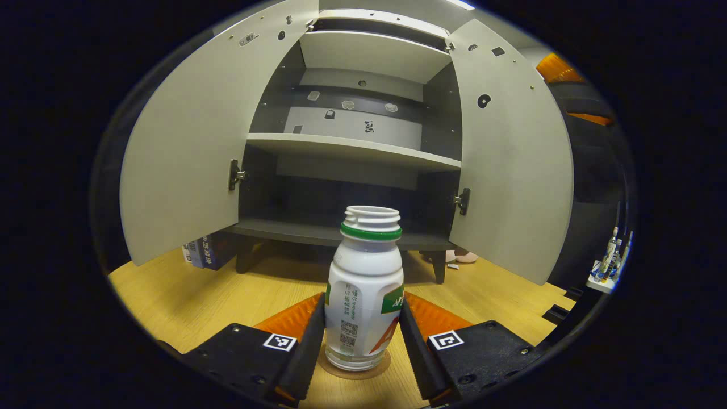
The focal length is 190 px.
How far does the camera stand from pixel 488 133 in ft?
0.859

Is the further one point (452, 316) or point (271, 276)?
point (271, 276)

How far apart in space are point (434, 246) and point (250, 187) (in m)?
0.427

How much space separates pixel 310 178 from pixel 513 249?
1.807 ft

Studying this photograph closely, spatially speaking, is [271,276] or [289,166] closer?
[271,276]

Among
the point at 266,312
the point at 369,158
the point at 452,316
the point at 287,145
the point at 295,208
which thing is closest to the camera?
the point at 452,316

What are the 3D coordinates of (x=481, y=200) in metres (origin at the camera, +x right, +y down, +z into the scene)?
(0.224, -0.015, 0.289)

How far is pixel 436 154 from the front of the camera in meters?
0.507

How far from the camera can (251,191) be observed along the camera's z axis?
14.43 inches

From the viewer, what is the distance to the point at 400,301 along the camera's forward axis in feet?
0.350

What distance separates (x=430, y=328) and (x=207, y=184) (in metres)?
0.317

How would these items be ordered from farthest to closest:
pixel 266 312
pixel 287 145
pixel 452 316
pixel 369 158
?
pixel 369 158, pixel 287 145, pixel 266 312, pixel 452 316

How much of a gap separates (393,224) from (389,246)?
0.049 ft

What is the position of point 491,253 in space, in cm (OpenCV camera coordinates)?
(22.1, 9.0, 24.5)

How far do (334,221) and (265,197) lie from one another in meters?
0.214

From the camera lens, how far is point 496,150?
0.248 metres

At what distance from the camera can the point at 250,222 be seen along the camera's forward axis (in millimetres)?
339

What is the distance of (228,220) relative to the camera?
26.9cm

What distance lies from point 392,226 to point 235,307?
32.6 centimetres

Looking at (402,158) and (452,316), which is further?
(402,158)

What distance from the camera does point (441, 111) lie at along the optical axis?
18.22 inches

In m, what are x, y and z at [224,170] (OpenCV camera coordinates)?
(-0.230, -0.070, 0.233)

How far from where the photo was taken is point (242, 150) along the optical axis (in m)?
0.277
